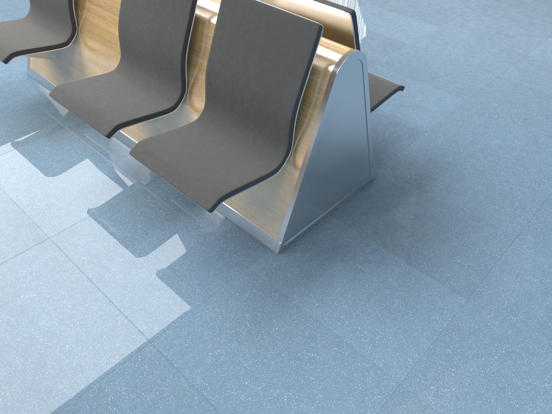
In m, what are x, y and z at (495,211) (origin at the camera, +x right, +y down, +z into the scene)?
(1.06, 0.02, 2.30)

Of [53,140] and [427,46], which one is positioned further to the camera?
[427,46]

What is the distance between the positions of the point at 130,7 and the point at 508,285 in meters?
2.09

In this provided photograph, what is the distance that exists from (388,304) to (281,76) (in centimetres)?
97

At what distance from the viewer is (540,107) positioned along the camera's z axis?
305 centimetres

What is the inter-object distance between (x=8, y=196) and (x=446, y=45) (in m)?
3.21

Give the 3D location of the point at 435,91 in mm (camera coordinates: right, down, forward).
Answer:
(1057, -761, 3162)

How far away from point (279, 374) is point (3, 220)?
144cm

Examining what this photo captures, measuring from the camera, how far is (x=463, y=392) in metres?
1.61

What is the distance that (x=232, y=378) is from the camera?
1628 millimetres

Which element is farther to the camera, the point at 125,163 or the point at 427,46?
the point at 427,46

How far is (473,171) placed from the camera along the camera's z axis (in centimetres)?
253

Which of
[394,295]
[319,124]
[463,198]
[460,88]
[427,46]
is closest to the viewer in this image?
[319,124]

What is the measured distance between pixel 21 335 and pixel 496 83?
10.4 ft

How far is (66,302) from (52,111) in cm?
147

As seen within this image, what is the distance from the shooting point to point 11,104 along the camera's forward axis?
288 centimetres

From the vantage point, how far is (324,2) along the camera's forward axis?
1814 mm

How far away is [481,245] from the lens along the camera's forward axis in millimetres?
2128

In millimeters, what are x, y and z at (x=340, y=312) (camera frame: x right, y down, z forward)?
(250, 407, 1838)

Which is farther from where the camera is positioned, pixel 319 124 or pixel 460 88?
pixel 460 88

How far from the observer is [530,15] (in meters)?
4.24

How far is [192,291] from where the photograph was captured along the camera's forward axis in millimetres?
1891

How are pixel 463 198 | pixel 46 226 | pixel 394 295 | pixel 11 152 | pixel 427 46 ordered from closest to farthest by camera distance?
pixel 394 295, pixel 46 226, pixel 463 198, pixel 11 152, pixel 427 46
